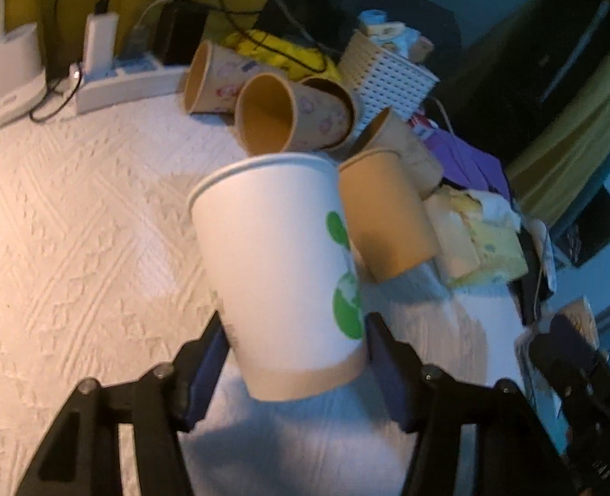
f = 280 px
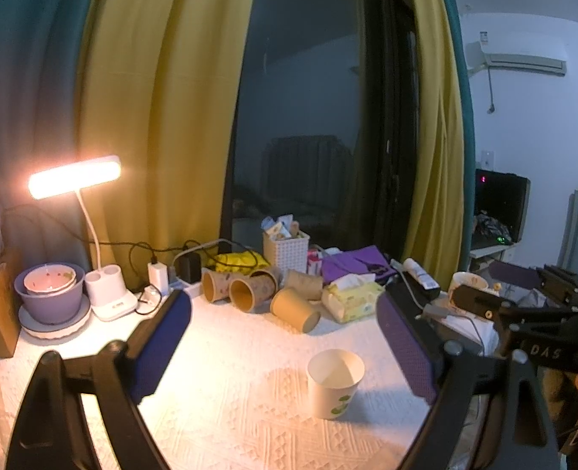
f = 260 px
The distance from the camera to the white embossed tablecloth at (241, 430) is 0.25 metres.
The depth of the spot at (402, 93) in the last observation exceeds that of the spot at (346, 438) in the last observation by 0.81 metres.
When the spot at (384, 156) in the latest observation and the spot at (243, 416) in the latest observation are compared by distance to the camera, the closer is the spot at (243, 416) in the latest observation.
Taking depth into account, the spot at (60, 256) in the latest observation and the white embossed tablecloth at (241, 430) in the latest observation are 0.50 metres apart.
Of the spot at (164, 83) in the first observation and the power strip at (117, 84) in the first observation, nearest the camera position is the power strip at (117, 84) in the first observation.
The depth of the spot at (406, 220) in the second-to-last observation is 0.17 metres.
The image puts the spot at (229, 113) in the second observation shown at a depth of 0.51 metres.
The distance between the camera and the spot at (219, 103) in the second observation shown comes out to 0.49 metres.
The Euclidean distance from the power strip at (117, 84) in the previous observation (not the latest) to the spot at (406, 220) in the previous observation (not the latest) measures 0.27 metres.
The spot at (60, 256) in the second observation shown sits 0.40 metres from the camera.
